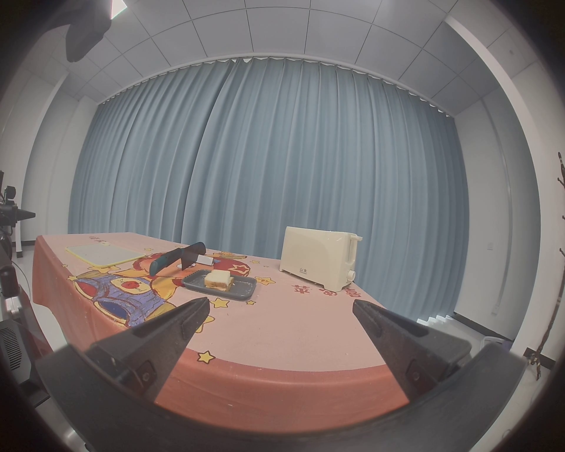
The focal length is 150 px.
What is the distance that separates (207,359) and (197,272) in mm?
259

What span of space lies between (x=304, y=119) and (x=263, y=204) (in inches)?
33.64

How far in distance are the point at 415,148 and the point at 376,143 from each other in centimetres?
50.8

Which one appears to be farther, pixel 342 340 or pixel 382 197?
pixel 382 197

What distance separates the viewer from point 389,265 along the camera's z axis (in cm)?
117.4

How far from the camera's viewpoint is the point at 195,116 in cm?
119.5

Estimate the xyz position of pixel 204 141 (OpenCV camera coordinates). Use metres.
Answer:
(-0.698, -0.755, 1.162)

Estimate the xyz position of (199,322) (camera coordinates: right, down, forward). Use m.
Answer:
(-0.051, 0.059, 0.077)

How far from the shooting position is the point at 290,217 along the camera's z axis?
119.1cm

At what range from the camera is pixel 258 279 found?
0.404 meters

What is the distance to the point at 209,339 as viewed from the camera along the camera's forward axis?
159 millimetres

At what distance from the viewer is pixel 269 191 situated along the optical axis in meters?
1.188

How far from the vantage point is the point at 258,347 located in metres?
0.162

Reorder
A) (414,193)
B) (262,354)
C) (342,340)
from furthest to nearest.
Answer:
(414,193)
(342,340)
(262,354)

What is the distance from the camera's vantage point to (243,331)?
0.189m

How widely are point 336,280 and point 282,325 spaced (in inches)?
8.31

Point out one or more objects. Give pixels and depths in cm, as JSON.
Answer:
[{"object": "teal handle", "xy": [176, 257], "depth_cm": 31.5}, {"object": "cream toaster", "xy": [319, 257], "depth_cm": 41.0}, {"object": "grey tray", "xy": [242, 289], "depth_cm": 32.5}]

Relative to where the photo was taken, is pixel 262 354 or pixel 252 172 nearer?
pixel 262 354
